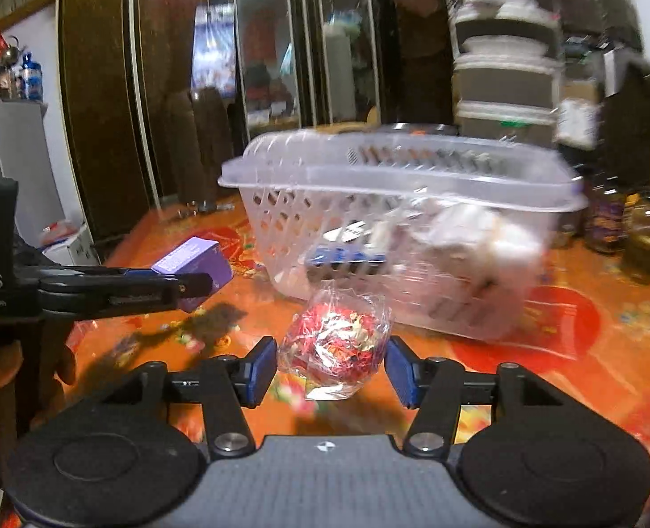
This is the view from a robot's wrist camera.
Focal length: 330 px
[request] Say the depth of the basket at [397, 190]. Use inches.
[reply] 7.6 inches.
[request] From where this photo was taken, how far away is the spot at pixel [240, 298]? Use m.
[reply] Maybe 0.331 meters.
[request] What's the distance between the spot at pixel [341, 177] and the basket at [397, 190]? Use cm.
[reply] Around 3.8 centimeters.
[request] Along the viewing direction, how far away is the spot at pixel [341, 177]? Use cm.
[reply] I'd estimate 21.0 centimeters.
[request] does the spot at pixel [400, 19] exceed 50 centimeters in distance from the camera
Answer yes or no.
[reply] Yes
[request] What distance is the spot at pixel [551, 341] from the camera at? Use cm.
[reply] That's 22.1 centimeters.
